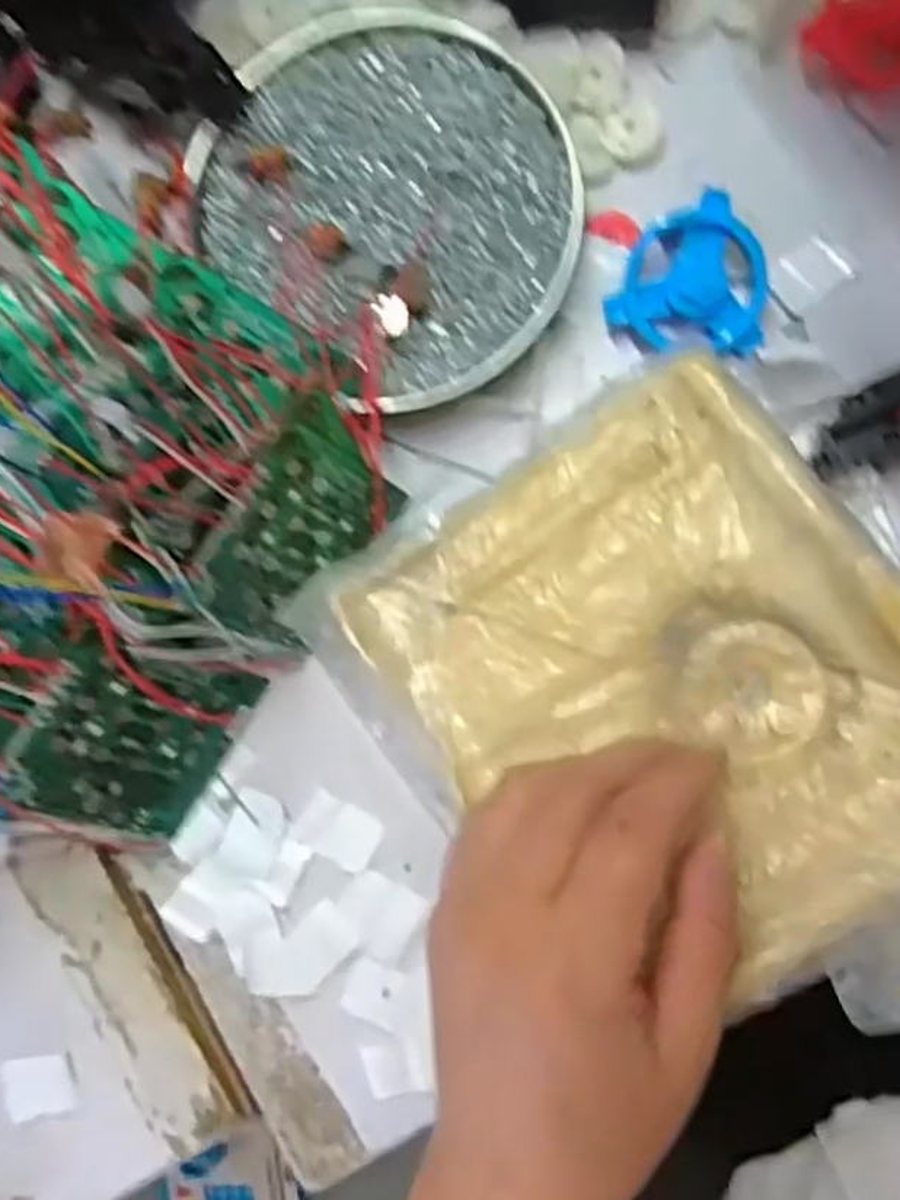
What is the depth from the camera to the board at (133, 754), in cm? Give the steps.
Edge pixels: (6, 793), (264, 681)
True size parallel to the image plane ≈ 9.4 cm
Size in the image = √((264 − 6)² + (793 − 681)²) = 281 px
Focal length ≈ 1000 px
Depth = focal length × true size ÷ size in the image = 1000 × 9.4 ÷ 281 = 33.5 cm
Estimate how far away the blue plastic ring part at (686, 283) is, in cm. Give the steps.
Edge pixels: (718, 189), (718, 354)
True size parallel to the image plane ≈ 5.7 cm
Size in the image = 354 − 189 = 165 px
Depth = focal length × true size ÷ size in the image = 1000 × 5.7 ÷ 165 = 34.5 cm
